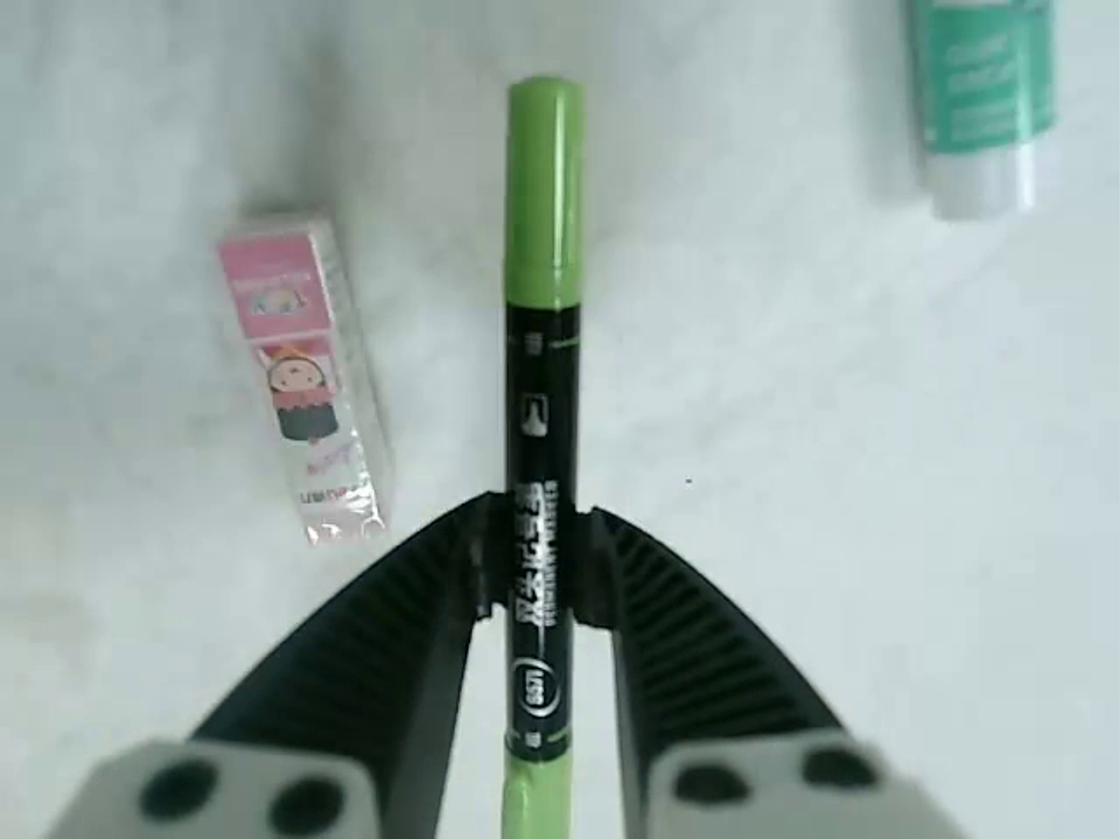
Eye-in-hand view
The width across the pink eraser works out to 2 centimetres.
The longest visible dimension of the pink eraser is 6 centimetres.
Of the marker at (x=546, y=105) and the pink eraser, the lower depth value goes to the marker.
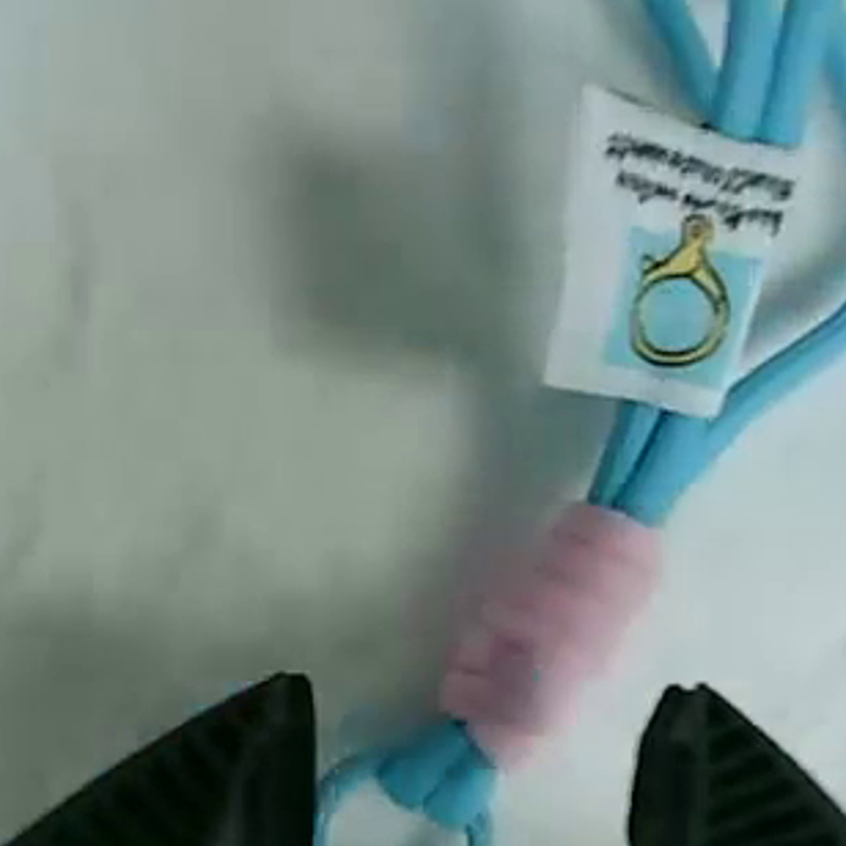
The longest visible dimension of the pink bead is 3 centimetres.
